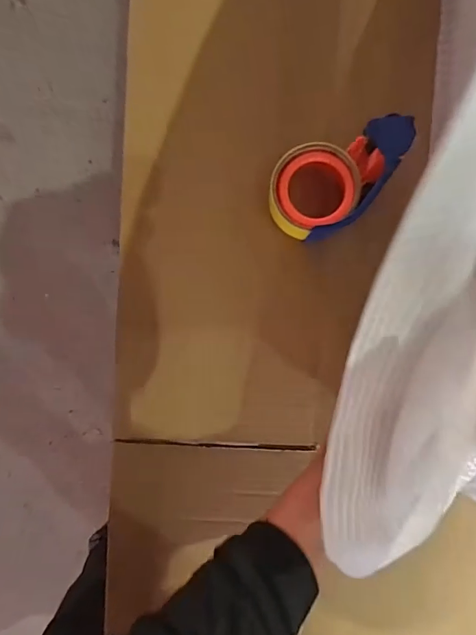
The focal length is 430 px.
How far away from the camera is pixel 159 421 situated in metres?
0.448

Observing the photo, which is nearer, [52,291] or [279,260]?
[279,260]

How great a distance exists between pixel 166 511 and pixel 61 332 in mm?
504

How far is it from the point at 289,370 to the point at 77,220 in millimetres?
553

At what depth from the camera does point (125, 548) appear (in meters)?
0.457

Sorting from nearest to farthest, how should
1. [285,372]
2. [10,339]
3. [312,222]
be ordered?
[312,222], [285,372], [10,339]

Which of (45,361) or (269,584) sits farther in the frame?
(45,361)

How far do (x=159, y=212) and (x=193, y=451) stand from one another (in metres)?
0.245

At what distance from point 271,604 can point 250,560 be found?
3.0cm

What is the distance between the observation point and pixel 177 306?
17.64 inches

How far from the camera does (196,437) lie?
17.48 inches

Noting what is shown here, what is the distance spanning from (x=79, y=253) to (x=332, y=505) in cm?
69.6

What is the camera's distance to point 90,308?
856 millimetres

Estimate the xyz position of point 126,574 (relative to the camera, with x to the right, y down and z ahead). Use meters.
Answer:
(-0.117, 0.269, 0.452)

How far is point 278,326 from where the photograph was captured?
1.509 ft

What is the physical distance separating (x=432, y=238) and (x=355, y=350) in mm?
92

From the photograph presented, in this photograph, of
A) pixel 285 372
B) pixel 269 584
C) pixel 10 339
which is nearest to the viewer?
pixel 269 584

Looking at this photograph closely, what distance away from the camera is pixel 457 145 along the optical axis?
0.277 meters

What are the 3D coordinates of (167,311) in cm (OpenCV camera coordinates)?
(-7.3, -0.6, 44.9)

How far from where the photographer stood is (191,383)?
1.475 ft

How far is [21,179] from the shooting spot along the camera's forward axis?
0.839 meters

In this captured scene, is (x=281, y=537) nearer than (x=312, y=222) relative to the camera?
Yes

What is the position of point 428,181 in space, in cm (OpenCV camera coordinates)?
(12.3, -8.8, 28.0)
